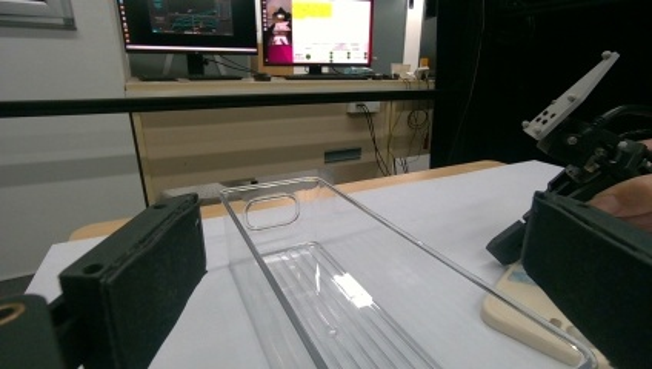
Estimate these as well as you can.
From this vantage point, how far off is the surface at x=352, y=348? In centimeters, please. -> 22 centimeters.
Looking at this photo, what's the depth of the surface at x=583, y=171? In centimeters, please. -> 27 centimeters.
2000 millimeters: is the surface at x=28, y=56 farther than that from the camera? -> No.
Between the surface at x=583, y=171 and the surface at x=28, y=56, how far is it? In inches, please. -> 57 inches.
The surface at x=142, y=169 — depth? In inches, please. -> 52 inches.
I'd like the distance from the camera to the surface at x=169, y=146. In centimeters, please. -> 135 centimeters.
